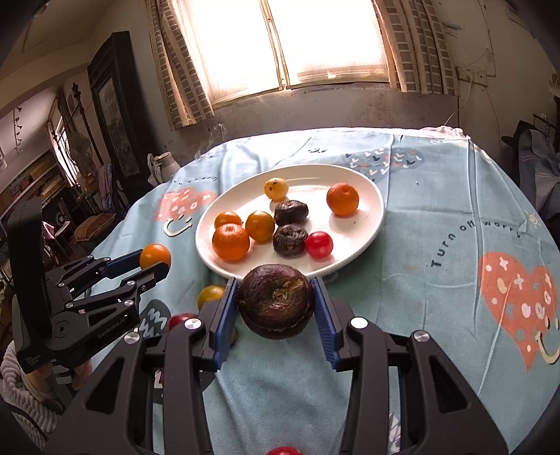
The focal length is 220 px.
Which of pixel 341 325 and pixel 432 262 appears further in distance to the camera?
pixel 432 262

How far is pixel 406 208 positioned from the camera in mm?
258

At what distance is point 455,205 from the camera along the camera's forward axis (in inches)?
8.76

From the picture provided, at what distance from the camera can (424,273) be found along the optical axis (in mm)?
178

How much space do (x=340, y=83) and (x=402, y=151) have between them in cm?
76.1

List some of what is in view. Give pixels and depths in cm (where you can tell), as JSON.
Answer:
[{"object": "dark framed cabinet", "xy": [116, 116], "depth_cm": 115.2}, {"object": "cream smile", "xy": [545, 354]}, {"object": "dark wrinkled fruit", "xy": [275, 300], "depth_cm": 10.4}, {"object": "pale jug", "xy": [165, 164], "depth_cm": 99.8}, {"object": "white plate", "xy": [364, 224], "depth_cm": 25.0}]

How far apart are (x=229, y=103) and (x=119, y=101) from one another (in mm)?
899

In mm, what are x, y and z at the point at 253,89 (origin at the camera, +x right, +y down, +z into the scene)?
(-131, -774, 1011)

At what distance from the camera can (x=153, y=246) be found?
0.197 metres

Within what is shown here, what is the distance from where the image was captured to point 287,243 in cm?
23.6

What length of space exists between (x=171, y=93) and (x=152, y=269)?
3.966 feet

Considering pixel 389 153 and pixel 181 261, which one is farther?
pixel 389 153

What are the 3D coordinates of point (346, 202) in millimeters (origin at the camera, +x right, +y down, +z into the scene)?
(88, -34, 264)

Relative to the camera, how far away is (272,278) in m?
0.111

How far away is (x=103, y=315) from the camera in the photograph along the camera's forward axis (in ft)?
0.342

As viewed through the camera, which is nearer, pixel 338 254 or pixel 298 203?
pixel 338 254

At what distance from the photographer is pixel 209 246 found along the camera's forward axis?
0.883ft

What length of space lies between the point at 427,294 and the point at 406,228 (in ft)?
0.316
